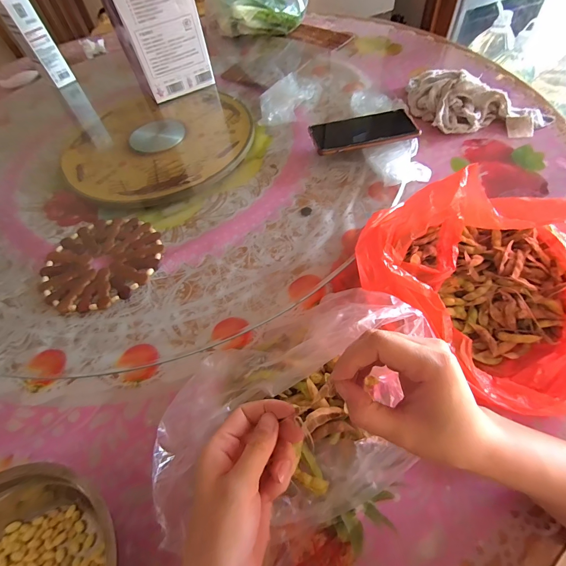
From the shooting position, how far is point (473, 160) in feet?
1.578

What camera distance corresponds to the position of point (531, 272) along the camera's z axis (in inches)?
12.95

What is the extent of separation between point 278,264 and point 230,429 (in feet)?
0.729

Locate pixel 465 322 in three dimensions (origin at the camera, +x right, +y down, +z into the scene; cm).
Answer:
(19.8, 4.3, 32.3)

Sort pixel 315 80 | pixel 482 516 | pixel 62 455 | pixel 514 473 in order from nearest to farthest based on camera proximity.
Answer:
pixel 514 473, pixel 482 516, pixel 62 455, pixel 315 80

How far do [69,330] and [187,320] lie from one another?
0.468ft

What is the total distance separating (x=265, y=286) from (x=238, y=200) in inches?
6.09

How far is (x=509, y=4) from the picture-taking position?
1.356 m

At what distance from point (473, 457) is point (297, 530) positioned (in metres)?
0.161

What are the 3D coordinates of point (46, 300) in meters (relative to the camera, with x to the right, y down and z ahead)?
(-0.296, 0.022, 0.392)

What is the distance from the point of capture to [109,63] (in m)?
0.748

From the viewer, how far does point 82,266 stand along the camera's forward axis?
41.8 centimetres

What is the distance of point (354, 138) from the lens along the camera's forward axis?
49.7 cm

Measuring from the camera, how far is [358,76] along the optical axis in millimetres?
649

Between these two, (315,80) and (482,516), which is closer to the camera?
(482,516)

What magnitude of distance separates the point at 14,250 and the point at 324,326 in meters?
0.465

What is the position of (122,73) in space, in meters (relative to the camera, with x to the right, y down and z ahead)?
(-0.390, -0.509, 0.772)

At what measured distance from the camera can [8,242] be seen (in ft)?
1.522

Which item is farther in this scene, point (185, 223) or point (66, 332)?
point (185, 223)

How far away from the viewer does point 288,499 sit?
254 mm

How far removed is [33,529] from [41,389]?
13.0 centimetres

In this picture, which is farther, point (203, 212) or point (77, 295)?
point (203, 212)

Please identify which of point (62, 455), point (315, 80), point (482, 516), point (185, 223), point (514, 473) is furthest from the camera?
point (315, 80)
